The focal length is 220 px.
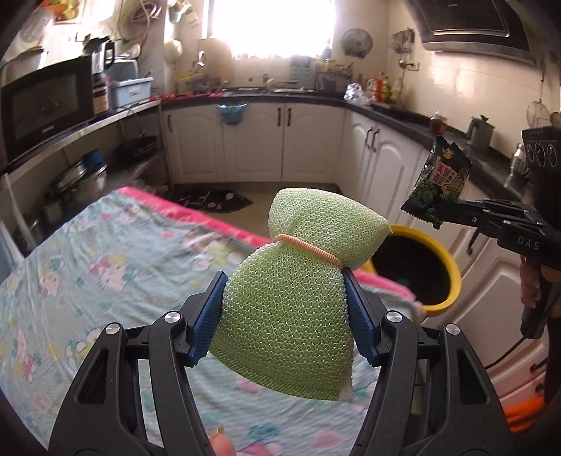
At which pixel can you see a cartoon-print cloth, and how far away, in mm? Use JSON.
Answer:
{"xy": [105, 267], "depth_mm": 298}

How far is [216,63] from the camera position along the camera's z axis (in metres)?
1.40

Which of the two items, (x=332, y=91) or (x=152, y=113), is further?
(x=332, y=91)

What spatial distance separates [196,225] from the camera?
400mm

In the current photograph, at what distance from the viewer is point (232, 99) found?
119.2 cm

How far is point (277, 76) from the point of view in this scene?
5.067 ft

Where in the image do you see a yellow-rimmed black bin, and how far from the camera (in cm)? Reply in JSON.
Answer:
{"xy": [445, 277], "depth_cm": 41.2}

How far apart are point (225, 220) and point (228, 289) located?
1.30 metres

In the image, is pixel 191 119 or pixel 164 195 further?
pixel 164 195

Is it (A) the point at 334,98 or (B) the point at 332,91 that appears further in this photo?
(B) the point at 332,91

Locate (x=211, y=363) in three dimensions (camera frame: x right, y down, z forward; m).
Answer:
(-0.082, 0.167, 0.209)

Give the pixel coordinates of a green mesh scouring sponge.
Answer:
(298, 291)

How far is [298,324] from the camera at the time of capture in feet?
0.29

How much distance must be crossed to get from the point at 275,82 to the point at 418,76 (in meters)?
1.14

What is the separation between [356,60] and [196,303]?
7.017 feet

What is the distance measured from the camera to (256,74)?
5.044 ft

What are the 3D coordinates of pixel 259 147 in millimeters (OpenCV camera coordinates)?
(-139, -520, 1417)

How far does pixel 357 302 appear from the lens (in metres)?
0.09

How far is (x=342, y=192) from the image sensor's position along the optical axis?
59.60 inches

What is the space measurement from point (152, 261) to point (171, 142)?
4.314 feet
